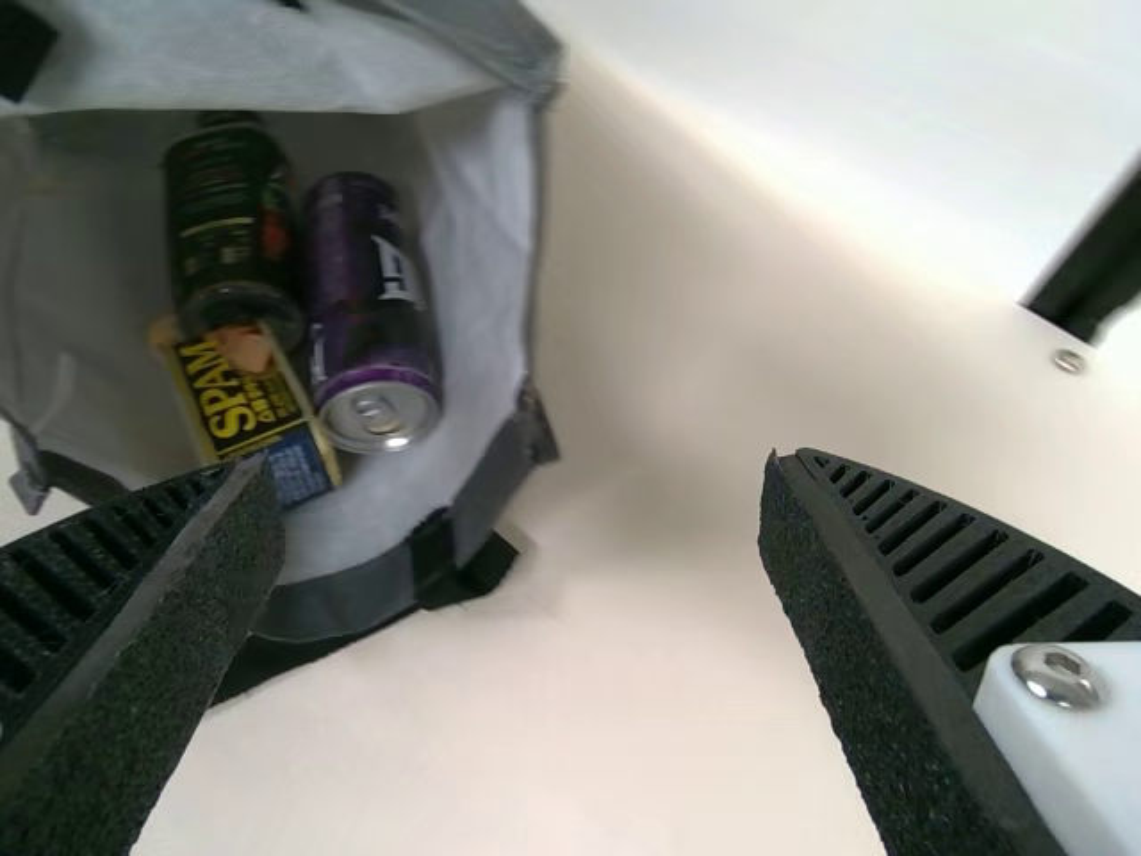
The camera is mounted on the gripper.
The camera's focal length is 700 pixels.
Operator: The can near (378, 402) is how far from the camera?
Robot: Around 316 mm.
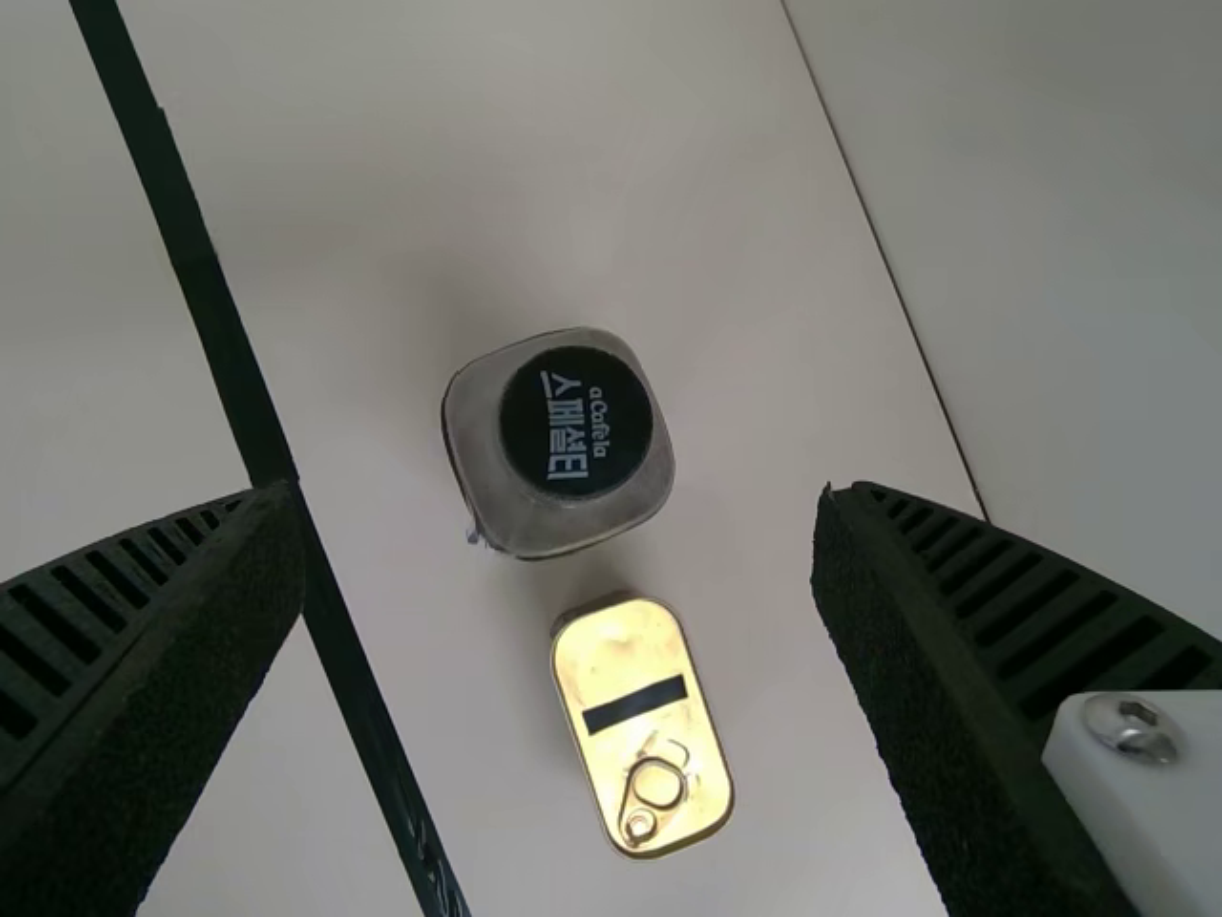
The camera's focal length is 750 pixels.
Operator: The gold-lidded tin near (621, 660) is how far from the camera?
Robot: Around 301 mm.
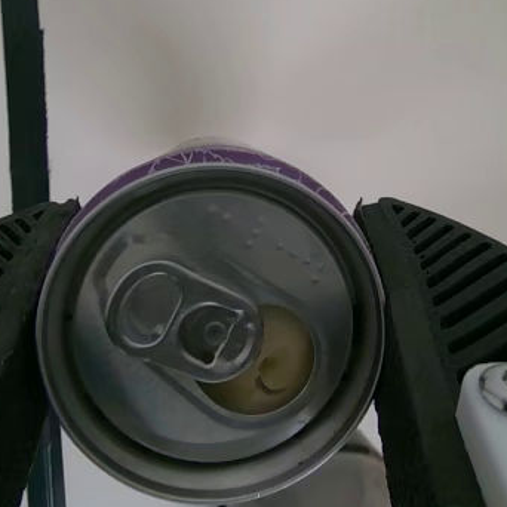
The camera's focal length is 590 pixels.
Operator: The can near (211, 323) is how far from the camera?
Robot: Around 90 mm.
